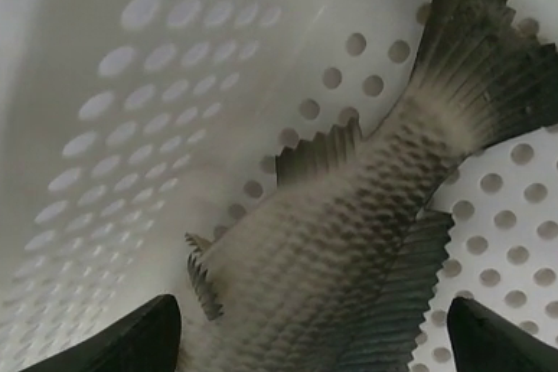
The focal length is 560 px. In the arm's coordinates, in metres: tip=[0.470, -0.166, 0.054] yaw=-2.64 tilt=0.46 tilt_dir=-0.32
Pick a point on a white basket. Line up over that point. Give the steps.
White basket: pixel (149, 36)
Spot straight below the gripper: (333, 285)
Gap right in the picture ≈ -0.028 m
Gap up in the picture ≈ 0.071 m
Picture right, in the arm's axes = (cos(yaw), sin(yaw)) = (cos(-2.64), sin(-2.64)) = (-0.877, -0.481)
Picture up, in the arm's axes = (-sin(yaw), cos(yaw)) = (0.481, -0.877)
Move = gap right × picture right + gap up × picture up = -0.028 × (-0.877, -0.481) + 0.071 × (0.481, -0.877) = (0.059, -0.049) m
Target = tip + move = (0.470, -0.166) + (0.059, -0.049) = (0.529, -0.215) m
Length of the move = √(0.059² + (-0.049)²) = 0.077 m
Lined up already (within 0.02 m)? 0.077 ≥ 0.02, so no
